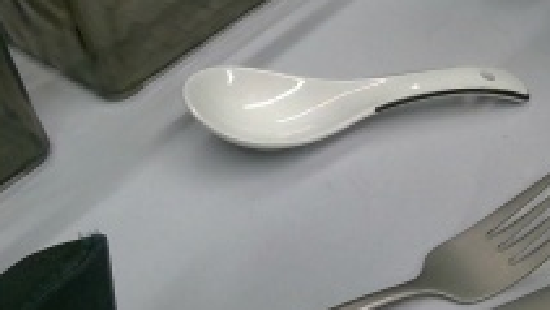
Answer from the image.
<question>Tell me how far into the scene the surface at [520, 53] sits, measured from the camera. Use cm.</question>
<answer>25.0 cm</answer>
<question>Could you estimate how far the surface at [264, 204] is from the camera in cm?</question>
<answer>19.5 cm</answer>
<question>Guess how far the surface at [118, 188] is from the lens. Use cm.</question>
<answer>20.5 cm</answer>
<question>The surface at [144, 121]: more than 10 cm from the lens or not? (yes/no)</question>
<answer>yes</answer>
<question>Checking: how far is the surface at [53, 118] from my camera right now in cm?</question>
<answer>23.3 cm</answer>
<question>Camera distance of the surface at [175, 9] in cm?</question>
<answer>24.0 cm</answer>
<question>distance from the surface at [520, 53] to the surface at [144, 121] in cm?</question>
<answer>16.5 cm</answer>
